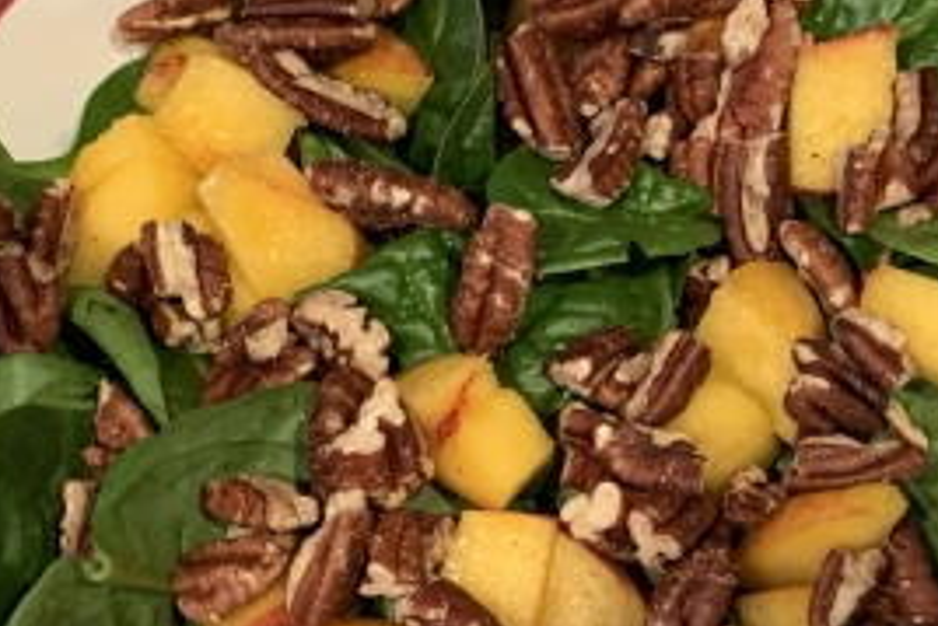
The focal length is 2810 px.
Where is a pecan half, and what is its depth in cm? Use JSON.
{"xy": [386, 197], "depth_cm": 37.4}
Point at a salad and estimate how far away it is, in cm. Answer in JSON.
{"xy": [551, 361], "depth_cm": 36.9}
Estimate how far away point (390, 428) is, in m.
0.356
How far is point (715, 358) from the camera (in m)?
0.369
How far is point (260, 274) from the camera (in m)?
0.371
